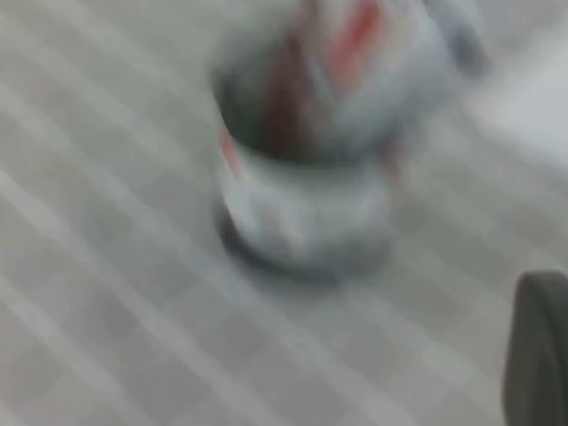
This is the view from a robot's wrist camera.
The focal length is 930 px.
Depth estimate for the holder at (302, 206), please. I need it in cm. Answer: 36.4
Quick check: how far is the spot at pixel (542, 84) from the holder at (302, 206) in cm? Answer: 18.7
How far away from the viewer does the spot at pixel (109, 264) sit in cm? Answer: 38.7
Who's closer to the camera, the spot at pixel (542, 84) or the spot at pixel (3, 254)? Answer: spot at pixel (3, 254)
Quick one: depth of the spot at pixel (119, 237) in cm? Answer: 39.7
